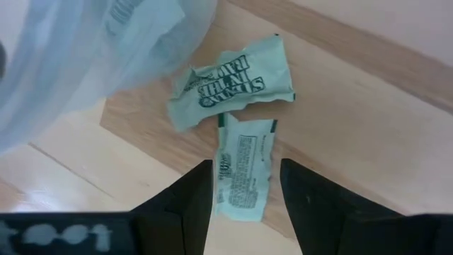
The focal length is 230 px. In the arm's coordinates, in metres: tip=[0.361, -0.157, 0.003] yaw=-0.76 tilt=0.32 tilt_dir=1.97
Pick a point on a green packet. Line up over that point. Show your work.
Green packet: at (248, 80)
Going straight down, the gripper lands at: (253, 162)
Offset right in the image ≈ -0.002 m
Offset up in the image ≈ 0.042 m
Image right, in the arm's axes = (cos(yaw), sin(yaw)) = (cos(-0.76), sin(-0.76)) = (0.725, -0.689)
Image up, in the arm's axes = (-sin(yaw), cos(yaw)) = (0.689, 0.725)
Move = offset right × image right + offset up × image up = -0.002 × (0.725, -0.689) + 0.042 × (0.689, 0.725) = (0.027, 0.032) m
Goal = tip + move = (0.361, -0.157) + (0.027, 0.032) = (0.388, -0.125) m
Length of the move = √(0.027² + 0.032²) = 0.042 m
Lined up to begin with (within 0.02 m)? 0.042 ≥ 0.02, so no
